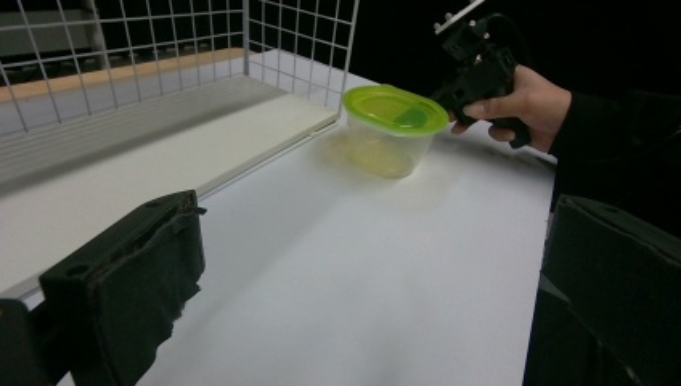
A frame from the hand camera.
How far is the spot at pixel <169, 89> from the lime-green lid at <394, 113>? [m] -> 0.259 m.
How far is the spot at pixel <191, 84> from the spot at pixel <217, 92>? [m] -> 0.038 m.
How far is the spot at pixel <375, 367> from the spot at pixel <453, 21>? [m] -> 0.346 m.
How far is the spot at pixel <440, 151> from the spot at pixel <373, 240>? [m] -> 0.190 m.
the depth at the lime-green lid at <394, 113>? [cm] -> 36.6 cm.
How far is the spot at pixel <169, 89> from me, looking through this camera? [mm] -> 401 mm.
